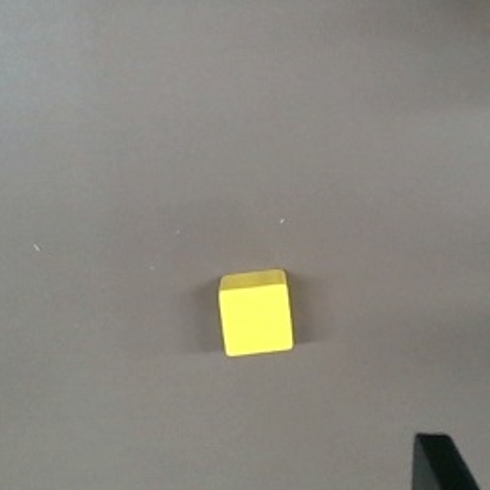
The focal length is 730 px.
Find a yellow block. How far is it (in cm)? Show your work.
Position in the image: (255, 300)
Edges: (220, 316), (290, 308)
Span in pixels = √((290 - 220)² + (316 - 308)²) = 70 px
Physical span ≈ 5.0 cm
Depth = focal length × physical span / span in pixels = 730 × 5.0 / 70 = 52.1 cm
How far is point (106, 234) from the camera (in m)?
0.565
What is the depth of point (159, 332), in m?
0.575
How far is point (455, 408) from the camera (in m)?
0.581
